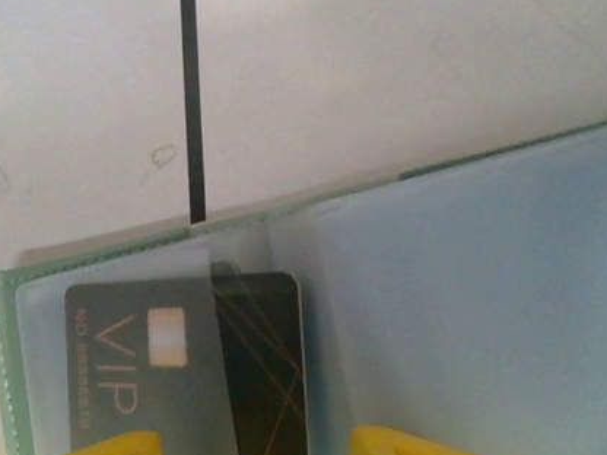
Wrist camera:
Which is nearer to the camera, would you say: the surface at (264, 204) or the surface at (528, 438)?
Answer: The surface at (528, 438).
Guess how far the dark VIP card near (167, 375) is from the lens. Round it.
Answer: 11 centimetres.
Range to the open card holder near (473, 289)? Round it.
Answer: 9 centimetres.
Not the pixel distance, the real one: how far is the dark VIP card near (167, 375) from the open card holder near (473, 289)? Round it.
Answer: 6 centimetres.
Which is further into the scene, the surface at (489, 271) or the surface at (323, 127)?
Answer: The surface at (323, 127).
Depth of the surface at (226, 232) from the viewer? Round it.
Answer: 11 centimetres.
Quick one: depth of the surface at (261, 416)? Round it.
Answer: 10 centimetres.
Distance, the surface at (226, 232) to the surface at (489, 271)? Round it.
Answer: 5 centimetres.
